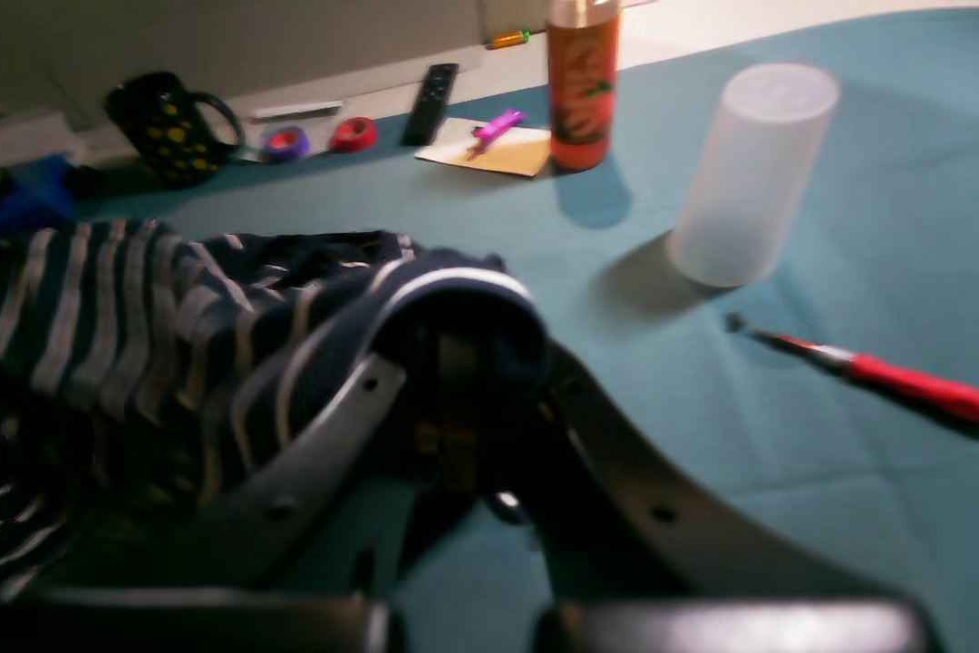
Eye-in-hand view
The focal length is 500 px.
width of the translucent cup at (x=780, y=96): 0.071 m
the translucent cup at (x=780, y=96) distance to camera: 0.305 m
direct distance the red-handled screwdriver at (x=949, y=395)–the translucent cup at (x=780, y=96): 0.212 m
